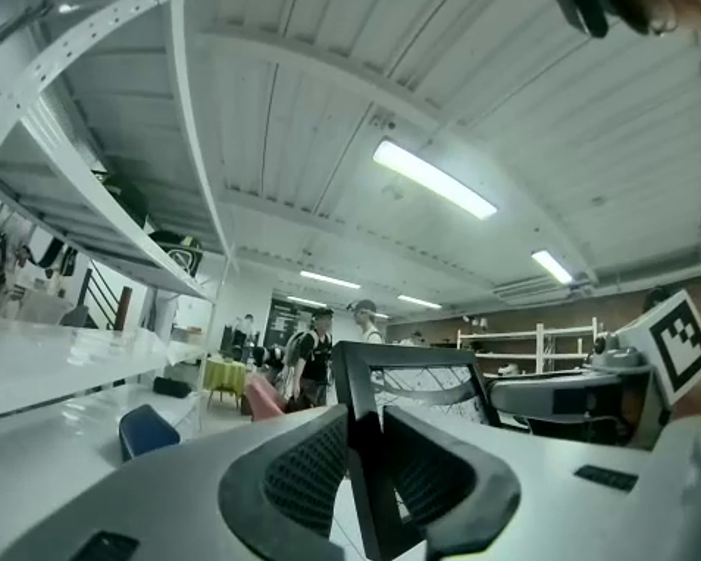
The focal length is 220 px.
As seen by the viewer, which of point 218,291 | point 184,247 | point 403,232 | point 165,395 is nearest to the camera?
point 184,247

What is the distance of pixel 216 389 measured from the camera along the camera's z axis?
108.47 inches

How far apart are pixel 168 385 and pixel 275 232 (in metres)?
2.890

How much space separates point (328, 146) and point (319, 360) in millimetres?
2114

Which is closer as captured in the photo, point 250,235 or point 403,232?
point 403,232

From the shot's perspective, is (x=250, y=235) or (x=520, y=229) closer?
(x=520, y=229)

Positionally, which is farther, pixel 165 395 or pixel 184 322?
pixel 184 322

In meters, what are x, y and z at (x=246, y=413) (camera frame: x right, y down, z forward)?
(-1.601, 1.973, 2.848)

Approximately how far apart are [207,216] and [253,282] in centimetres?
450.1

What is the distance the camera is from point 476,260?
11.185 feet

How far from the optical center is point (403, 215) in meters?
2.749

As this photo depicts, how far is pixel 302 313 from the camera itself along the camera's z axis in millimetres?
5494

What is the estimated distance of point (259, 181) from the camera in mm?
2519

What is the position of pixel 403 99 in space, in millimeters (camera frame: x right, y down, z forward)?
(323, -1178, 1211)

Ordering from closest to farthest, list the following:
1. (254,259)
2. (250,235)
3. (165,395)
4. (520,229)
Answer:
(165,395) < (520,229) < (250,235) < (254,259)

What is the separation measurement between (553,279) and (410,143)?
3.677 m

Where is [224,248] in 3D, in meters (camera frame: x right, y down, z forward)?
(-1.028, -0.270, 1.693)

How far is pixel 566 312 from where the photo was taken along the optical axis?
3142 mm

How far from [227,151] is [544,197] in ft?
10.966

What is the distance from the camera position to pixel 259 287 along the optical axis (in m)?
5.481

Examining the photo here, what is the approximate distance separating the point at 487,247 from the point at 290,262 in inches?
151.98

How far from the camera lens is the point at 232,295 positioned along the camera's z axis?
5.144 metres

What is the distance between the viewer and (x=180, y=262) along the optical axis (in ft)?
3.597
